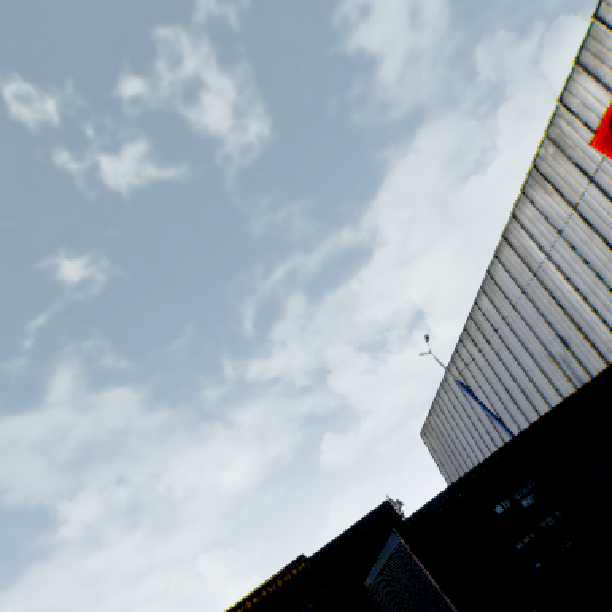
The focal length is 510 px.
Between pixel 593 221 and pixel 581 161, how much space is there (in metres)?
2.27

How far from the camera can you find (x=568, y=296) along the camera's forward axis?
22843 millimetres

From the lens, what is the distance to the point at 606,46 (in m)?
17.4

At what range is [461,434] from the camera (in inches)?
1565

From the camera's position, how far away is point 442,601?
8.12 metres

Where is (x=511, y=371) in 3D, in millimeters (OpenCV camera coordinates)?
(11620, 3930, 29471)

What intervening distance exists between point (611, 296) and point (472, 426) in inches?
752

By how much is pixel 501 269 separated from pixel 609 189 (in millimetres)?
8344

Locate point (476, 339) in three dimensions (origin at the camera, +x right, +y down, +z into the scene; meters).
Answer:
(10.51, 2.32, 32.22)

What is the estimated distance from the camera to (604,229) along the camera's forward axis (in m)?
19.8

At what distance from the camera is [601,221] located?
19.8 meters

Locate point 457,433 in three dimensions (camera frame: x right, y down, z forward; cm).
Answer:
(1202, 1042, 4059)

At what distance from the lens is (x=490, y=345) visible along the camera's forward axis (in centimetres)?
3062

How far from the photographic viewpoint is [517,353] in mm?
28233

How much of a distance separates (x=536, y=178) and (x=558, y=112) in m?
2.96

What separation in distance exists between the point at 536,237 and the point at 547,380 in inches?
295

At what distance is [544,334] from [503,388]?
673 cm

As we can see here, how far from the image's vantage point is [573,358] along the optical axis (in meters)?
23.7
